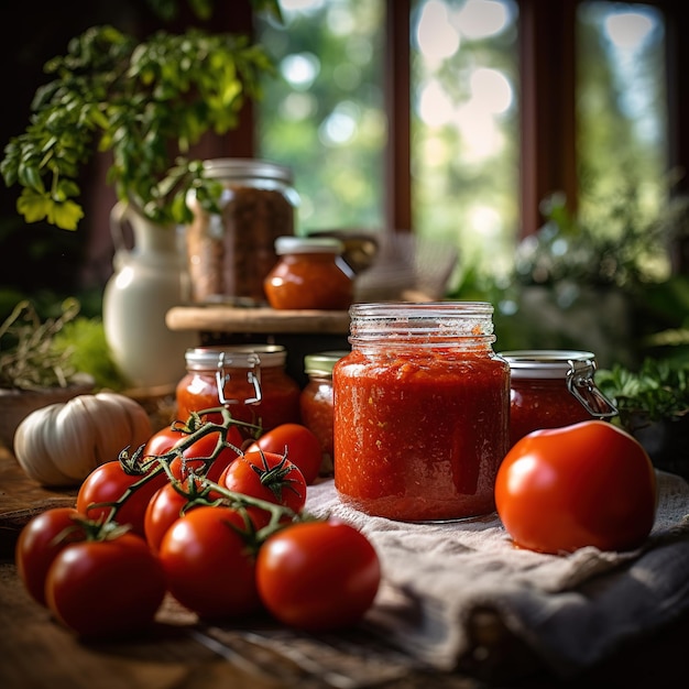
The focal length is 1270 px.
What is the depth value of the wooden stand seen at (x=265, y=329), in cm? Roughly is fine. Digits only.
95
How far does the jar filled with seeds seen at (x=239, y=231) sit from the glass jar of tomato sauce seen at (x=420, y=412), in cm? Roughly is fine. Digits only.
31
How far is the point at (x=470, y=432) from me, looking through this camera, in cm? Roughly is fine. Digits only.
77
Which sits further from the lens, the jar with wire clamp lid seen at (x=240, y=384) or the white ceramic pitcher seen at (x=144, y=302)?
white ceramic pitcher
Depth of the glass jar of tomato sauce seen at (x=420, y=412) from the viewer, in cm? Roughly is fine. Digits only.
76
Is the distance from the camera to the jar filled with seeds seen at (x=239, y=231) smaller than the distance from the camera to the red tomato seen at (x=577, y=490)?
no
